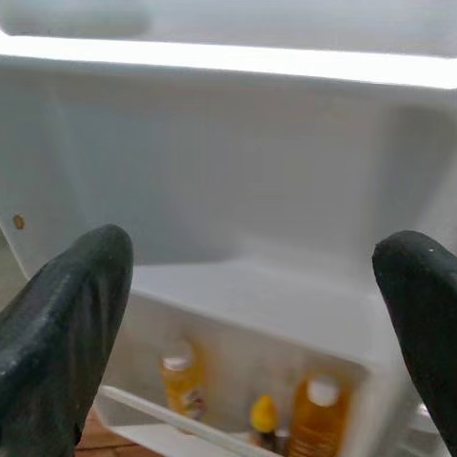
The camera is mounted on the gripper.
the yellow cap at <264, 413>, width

It measures about 3.3 centimeters.

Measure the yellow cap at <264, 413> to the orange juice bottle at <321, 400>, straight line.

Approximately 8.4 centimeters.

